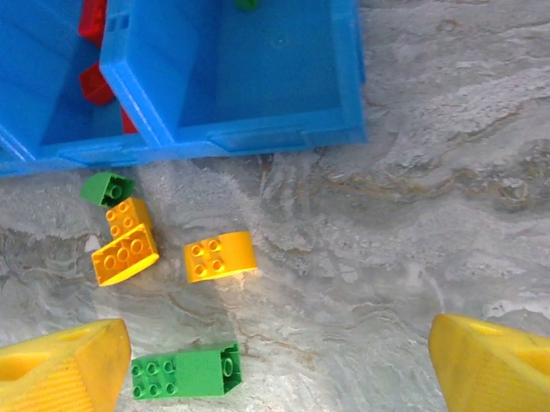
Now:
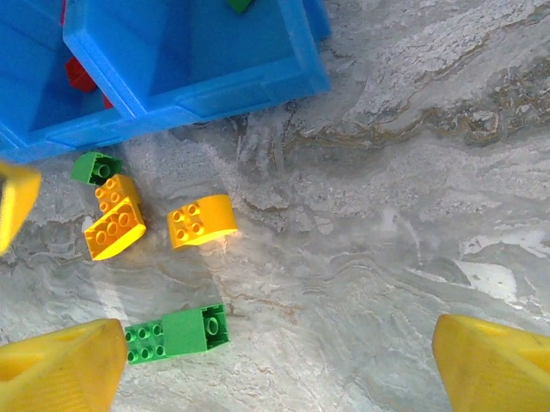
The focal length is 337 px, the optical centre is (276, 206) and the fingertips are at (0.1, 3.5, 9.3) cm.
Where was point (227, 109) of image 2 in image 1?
[258, 147]
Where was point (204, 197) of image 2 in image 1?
[226, 233]
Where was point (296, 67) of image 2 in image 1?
[340, 120]
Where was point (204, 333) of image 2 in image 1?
[221, 376]
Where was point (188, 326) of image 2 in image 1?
[204, 367]
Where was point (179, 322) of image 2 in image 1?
[193, 361]
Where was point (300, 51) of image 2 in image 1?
[347, 106]
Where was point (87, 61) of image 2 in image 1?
[120, 88]
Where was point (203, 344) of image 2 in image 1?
[219, 388]
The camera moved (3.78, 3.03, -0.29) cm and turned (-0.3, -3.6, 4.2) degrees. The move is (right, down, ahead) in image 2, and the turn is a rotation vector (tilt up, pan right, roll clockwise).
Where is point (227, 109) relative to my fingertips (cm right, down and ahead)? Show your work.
Match in image 1: (258, 147)
Lens distortion: small
Without the rotation = (258, 147) rotated by (0.3, 3.6, -4.2) degrees = (275, 146)
Disparity in x = 275 − 227 = 48 px
Pixels from centre = 275 − 276 = -1 px
Depth = (focal length × move right − pixels from centre × move ahead) ÷ disparity = (337 × 3.78 − (-1) × (-0.29)) ÷ 48 = (1273.86 − 0.29) ÷ 48 = 1273.57 ÷ 48 = 26.5 cm
Right of the camera = (x − centre x) × depth ÷ focal length = (227 − 276) × 26.5 ÷ 337 = -3.9 cm
Down from the camera = (y − centre y) × depth ÷ focal length = (109 − 206) × 26.5 ÷ 337 = -7.6 cm
From the fingertips = (right, down, depth) − fingertips = (-3.9, -7.6, 26.5) − (0.1, 3.5, 9.3) = (-4.0, -11.1, 17.2) cm
If I closed now, would that point be between the fingertips? no
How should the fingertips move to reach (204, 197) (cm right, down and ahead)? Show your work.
Match in image 1: (226, 233)
Lens distortion: small
Without the rotation = (226, 233) rotated by (0.3, 3.6, -4.2) degrees = (249, 234)
Disparity in x = 249 − 204 = 45 px
Pixels from centre = 249 − 276 = -27 px
Depth = (focal length × move right − pixels from centre × move ahead) ÷ disparity = (337 × 3.78 − (-27) × (-0.29)) ÷ 45 = (1273.86 − 7.83) ÷ 45 = 1266.03 ÷ 45 = 28.1 cm
Right of the camera = (x − centre x) × depth ÷ focal length = (204 − 276) × 28.1 ÷ 337 = -6.0 cm
Down from the camera = (y − centre y) × depth ÷ focal length = (197 − 206) × 28.1 ÷ 337 = -0.8 cm
From the fingertips = (right, down, depth) − fingertips = (-6.0, -0.8, 28.1) − (0.1, 3.5, 9.3) = (-6.1, -4.3, 18.8) cm
If I closed now, would that point be between the fingertips? no
